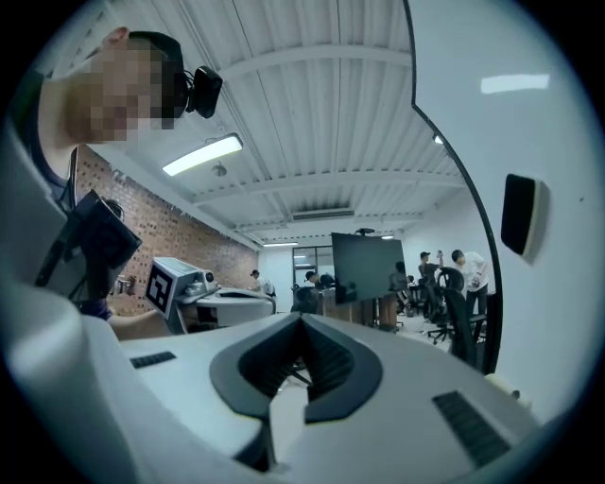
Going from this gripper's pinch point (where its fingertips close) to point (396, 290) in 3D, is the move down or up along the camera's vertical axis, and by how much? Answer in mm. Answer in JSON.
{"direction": "down", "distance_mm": 596}

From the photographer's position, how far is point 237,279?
4.082 meters

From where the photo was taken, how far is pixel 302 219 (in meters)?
3.236

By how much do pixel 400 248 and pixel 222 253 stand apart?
392.5 cm

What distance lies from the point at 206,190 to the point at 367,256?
307.4 centimetres

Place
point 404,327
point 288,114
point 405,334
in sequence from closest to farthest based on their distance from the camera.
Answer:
point 288,114
point 405,334
point 404,327

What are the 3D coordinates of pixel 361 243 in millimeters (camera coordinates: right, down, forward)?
(677, 33, 1543)

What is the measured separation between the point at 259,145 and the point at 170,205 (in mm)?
1932

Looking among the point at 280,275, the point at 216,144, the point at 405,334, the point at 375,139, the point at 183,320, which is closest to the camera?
the point at 183,320

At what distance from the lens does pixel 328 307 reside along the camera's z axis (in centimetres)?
188.1

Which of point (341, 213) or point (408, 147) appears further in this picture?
point (341, 213)

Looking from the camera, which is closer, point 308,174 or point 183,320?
point 183,320

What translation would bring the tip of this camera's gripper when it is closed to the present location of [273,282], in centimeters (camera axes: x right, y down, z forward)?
(-92.2, 132.9, 446.7)

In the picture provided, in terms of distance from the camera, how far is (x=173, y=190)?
80.15 inches

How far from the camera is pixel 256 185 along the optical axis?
239.6cm

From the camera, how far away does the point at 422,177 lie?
2.058m

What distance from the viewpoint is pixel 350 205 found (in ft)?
10.935

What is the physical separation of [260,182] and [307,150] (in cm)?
102.5

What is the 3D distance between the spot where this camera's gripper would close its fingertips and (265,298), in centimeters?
10.6

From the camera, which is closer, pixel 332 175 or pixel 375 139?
pixel 375 139

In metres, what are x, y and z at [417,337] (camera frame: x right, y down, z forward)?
(2.152, 1.798, 1.914)

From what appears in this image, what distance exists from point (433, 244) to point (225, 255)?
18.801 feet

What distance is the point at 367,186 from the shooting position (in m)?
2.602

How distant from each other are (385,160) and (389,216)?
231.4 centimetres

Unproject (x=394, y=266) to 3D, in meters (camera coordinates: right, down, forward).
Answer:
(1.229, 0.339, 1.679)

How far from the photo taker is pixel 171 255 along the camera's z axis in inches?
78.30

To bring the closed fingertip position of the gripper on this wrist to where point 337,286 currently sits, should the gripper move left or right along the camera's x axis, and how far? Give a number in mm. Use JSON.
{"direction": "right", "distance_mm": 338}
